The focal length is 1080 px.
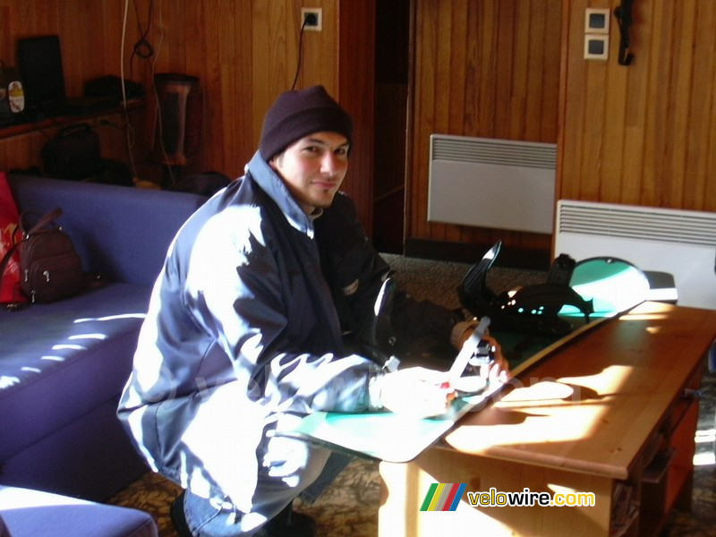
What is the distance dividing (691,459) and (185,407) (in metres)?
1.36

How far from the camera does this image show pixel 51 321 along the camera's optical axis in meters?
3.11

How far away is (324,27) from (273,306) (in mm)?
2479

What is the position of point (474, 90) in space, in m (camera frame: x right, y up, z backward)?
(0.53, 0.80, -4.88)

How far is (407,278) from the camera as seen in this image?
4.84 m

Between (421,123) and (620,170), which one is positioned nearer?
(620,170)

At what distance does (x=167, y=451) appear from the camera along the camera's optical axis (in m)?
2.36

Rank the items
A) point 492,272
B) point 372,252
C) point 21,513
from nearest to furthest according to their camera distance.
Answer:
point 21,513 → point 372,252 → point 492,272

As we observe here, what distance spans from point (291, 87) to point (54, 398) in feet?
7.03

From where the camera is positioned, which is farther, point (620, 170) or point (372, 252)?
point (620, 170)

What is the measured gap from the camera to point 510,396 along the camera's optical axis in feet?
6.90

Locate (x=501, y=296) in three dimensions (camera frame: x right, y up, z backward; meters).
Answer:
(0.34, -0.07, -2.59)

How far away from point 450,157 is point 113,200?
76.1 inches

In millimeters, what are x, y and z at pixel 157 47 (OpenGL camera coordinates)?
(-872, 958, -4707)

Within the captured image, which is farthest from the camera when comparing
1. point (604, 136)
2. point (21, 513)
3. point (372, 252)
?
point (604, 136)

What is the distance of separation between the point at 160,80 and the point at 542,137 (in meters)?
1.69

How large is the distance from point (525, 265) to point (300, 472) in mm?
2917

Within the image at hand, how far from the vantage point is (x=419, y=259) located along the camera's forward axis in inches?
203

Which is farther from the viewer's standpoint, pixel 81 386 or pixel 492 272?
pixel 492 272

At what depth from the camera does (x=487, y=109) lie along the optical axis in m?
4.89

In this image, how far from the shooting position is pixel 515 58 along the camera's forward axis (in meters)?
4.79

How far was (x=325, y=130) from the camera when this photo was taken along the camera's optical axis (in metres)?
2.30

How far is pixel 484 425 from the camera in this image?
6.47ft
